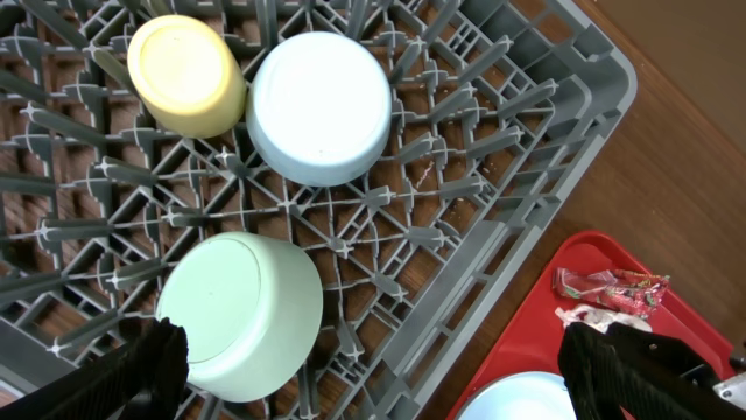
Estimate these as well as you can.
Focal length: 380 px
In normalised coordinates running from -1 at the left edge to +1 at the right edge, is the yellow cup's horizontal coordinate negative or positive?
negative
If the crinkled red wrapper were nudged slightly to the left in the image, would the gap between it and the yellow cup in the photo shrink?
yes
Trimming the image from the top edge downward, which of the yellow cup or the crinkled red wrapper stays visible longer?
the crinkled red wrapper
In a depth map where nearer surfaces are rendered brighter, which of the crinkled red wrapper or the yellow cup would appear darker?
the crinkled red wrapper
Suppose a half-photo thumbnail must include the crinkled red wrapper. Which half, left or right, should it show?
right
